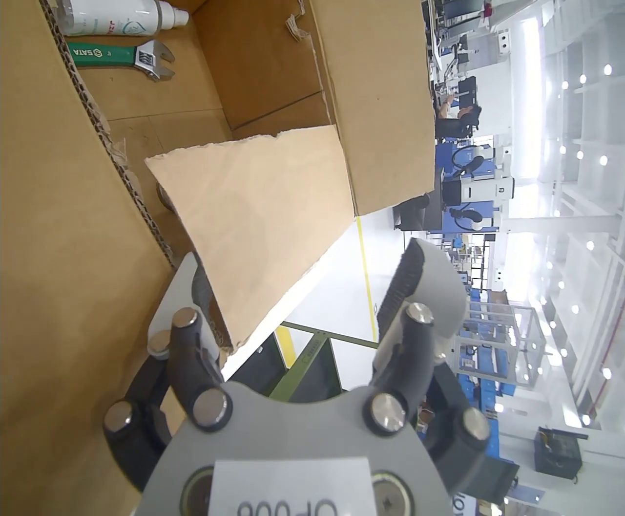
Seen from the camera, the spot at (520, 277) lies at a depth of 451.5 cm.
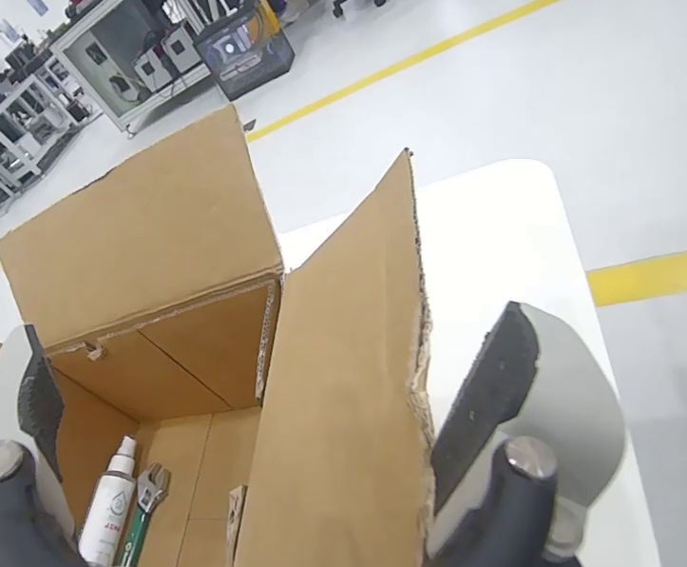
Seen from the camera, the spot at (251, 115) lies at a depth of 256.0 cm.
